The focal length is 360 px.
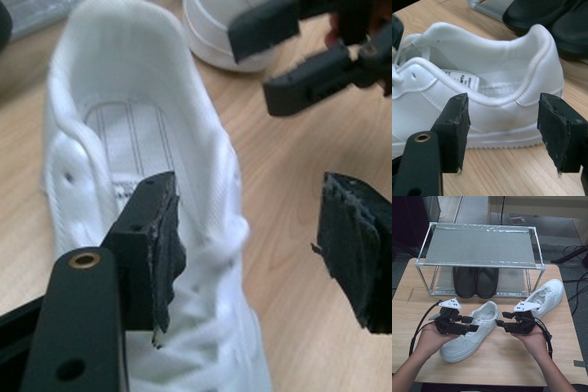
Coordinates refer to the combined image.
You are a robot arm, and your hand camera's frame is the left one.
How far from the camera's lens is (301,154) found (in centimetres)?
29.0

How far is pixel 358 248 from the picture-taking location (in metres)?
0.081

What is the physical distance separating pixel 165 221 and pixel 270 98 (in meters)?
0.095

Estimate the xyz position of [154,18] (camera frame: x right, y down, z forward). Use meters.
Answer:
(-0.019, -0.082, 0.165)

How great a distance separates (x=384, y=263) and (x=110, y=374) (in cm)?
5.6

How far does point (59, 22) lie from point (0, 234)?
179mm

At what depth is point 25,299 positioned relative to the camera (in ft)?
0.597

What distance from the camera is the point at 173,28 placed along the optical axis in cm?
16.7

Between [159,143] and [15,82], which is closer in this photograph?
[159,143]

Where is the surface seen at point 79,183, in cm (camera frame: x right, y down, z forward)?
(-5.4, -0.6, 16.9)

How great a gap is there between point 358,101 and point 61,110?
29.6cm

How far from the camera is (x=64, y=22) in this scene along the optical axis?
11.12 inches

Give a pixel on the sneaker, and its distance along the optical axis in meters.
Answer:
(128, 123), 0.198 meters

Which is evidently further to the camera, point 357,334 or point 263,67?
point 263,67

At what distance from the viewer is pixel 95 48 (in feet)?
0.579

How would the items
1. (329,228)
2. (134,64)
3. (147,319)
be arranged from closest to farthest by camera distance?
(147,319), (329,228), (134,64)

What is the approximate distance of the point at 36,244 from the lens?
0.196 meters

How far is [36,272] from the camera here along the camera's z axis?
19.0 centimetres
